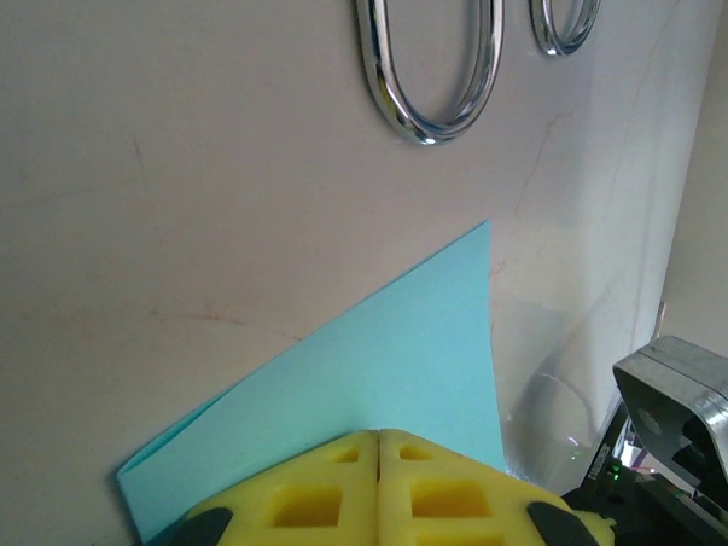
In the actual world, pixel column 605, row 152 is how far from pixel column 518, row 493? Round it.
around 18 centimetres
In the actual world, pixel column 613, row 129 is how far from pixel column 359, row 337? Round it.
around 18 centimetres
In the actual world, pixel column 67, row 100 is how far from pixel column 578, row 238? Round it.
around 19 centimetres
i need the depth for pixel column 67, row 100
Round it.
around 5 centimetres
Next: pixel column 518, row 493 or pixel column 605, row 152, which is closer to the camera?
pixel column 518, row 493
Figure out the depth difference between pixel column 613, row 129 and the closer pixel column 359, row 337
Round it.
around 12 centimetres
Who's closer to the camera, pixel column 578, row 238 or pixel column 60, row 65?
pixel column 60, row 65
